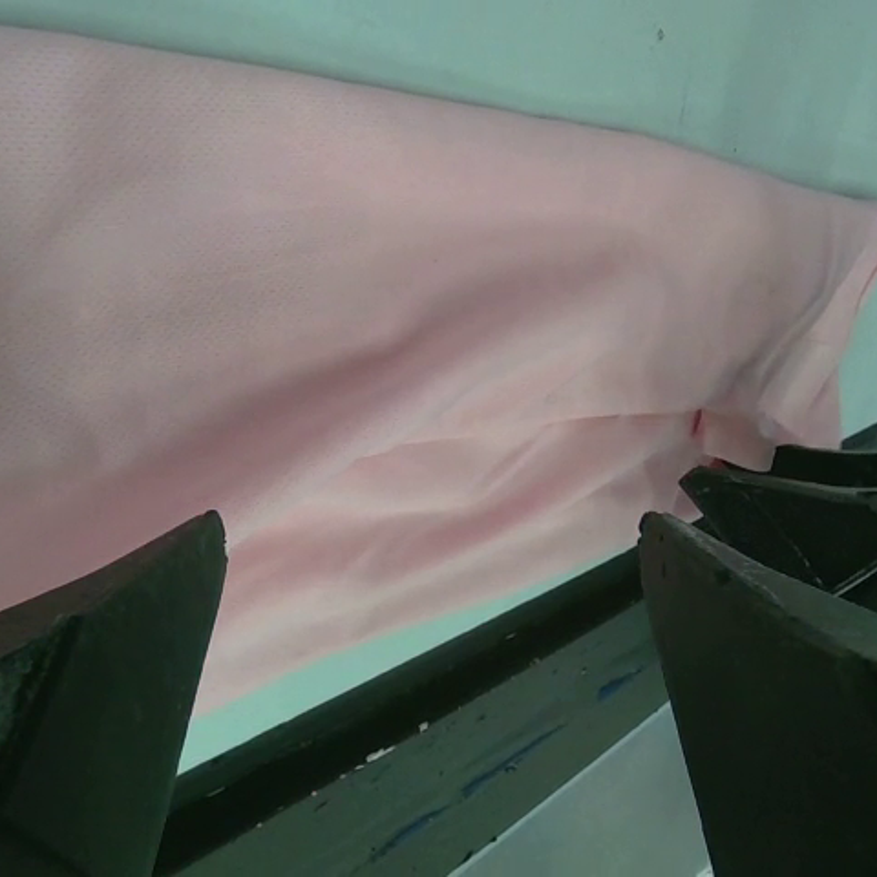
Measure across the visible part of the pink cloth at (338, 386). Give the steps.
Actual span ≈ 18.0 cm
Edges: (300, 663), (381, 89)
Apparent span = √((381 − 300)² + (663 − 89)²) = 580 px
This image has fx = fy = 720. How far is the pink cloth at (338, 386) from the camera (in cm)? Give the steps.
Depth = focal length × actual span ÷ apparent span = 720 × 18.0 ÷ 580 = 22.3 cm
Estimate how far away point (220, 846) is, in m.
0.260
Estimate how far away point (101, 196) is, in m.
0.156
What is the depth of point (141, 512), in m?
0.178
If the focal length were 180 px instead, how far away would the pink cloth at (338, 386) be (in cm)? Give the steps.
Depth = focal length × actual span ÷ apparent span = 180 × 18.0 ÷ 580 = 5.6 cm
